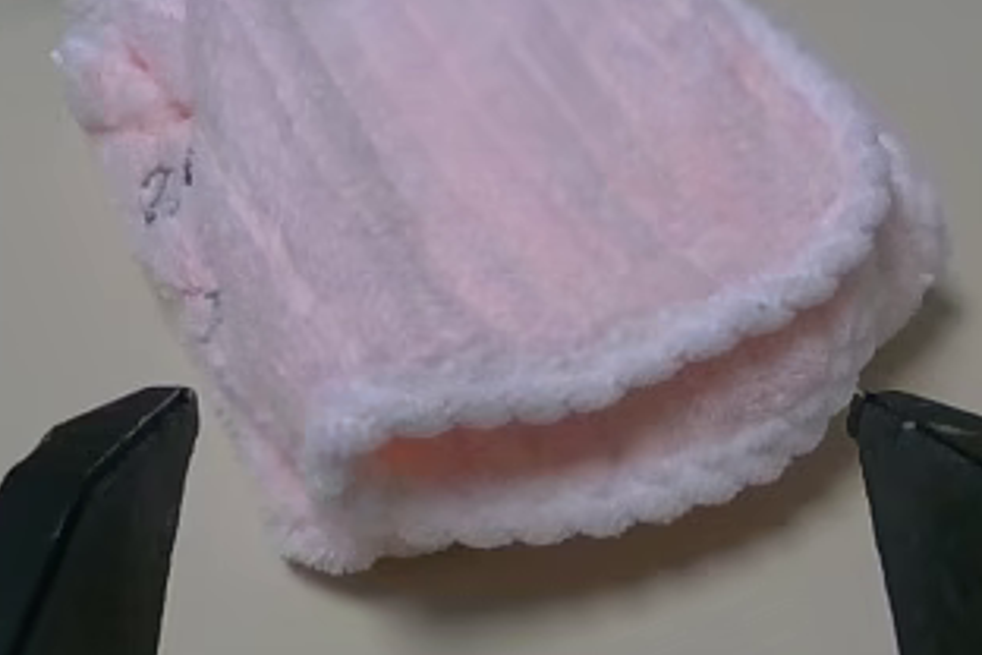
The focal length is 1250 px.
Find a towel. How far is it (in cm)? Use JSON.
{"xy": [527, 247], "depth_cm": 20.6}
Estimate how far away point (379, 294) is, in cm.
19.5
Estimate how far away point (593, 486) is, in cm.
19.5
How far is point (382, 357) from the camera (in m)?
0.186
